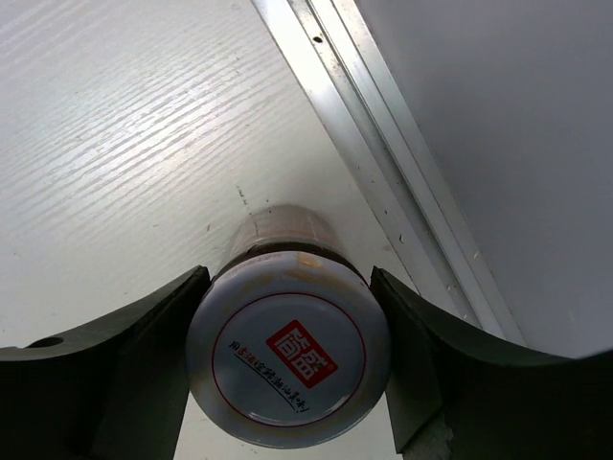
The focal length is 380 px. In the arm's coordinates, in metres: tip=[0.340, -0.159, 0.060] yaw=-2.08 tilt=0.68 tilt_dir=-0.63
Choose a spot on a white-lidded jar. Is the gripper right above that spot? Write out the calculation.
White-lidded jar: pixel (288, 342)
Going straight down, the gripper lands at: (290, 277)
Offset right in the picture ≈ -0.003 m
Offset up in the picture ≈ -0.003 m
Picture right, in the arm's axes = (cos(yaw), sin(yaw)) = (cos(-2.08), sin(-2.08)) = (-0.487, -0.873)
Picture up, in the arm's axes = (-sin(yaw), cos(yaw)) = (0.873, -0.487)
Move = offset right × picture right + offset up × picture up = -0.003 × (-0.487, -0.873) + (-0.003) × (0.873, -0.487) = (-0.001, 0.004) m
Goal = tip + move = (0.340, -0.159) + (-0.001, 0.004) = (0.339, -0.155) m
Distance to move = √((-0.001)² + 0.004²) = 0.004 m
Lined up (within 0.02 m)? 0.004 < 0.02, so yes
